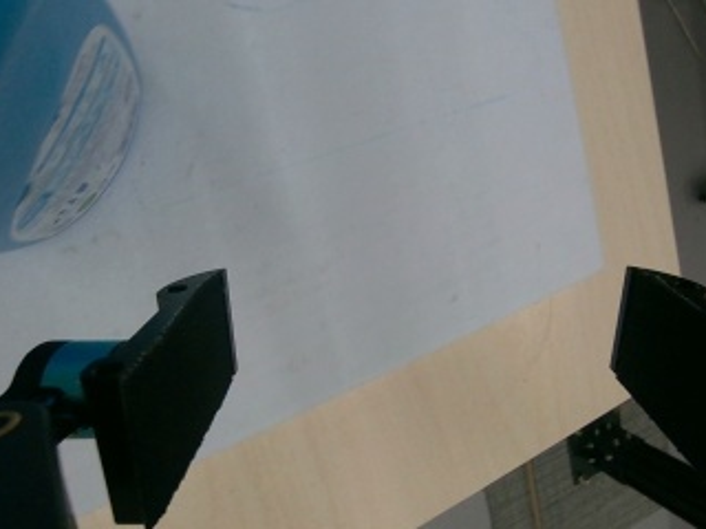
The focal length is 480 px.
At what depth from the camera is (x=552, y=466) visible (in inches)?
46.91

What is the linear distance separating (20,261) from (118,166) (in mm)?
58

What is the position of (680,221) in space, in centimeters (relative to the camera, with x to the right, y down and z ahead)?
(102.3, -13.4, 144.8)

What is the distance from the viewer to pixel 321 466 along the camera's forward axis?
0.28 meters

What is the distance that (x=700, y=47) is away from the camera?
4.580 ft

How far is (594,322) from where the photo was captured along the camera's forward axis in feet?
1.14

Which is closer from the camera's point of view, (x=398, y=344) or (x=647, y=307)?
(x=647, y=307)

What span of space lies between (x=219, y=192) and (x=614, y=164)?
0.28 m

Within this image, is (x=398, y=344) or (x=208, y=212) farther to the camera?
(x=398, y=344)

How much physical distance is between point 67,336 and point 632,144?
376mm

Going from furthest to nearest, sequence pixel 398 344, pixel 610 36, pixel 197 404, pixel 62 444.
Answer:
pixel 610 36, pixel 398 344, pixel 62 444, pixel 197 404

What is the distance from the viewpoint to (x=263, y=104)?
234mm

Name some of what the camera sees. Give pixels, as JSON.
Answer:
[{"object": "bottle", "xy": [9, 117]}]

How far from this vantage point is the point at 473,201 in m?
0.28

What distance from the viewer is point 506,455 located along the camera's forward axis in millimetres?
331

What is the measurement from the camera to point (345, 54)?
243 millimetres

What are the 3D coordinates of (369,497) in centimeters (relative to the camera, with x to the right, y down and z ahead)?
(1.0, 14.3, 29.4)

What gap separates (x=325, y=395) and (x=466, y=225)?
0.13 m
